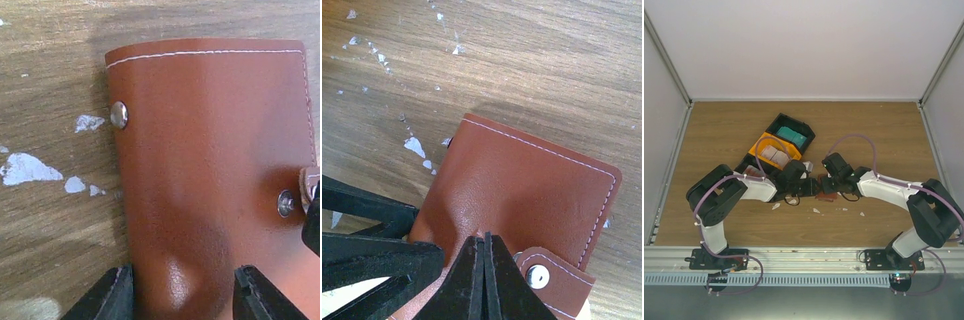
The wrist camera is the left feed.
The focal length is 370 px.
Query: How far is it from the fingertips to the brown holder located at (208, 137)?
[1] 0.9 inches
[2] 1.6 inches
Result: 2
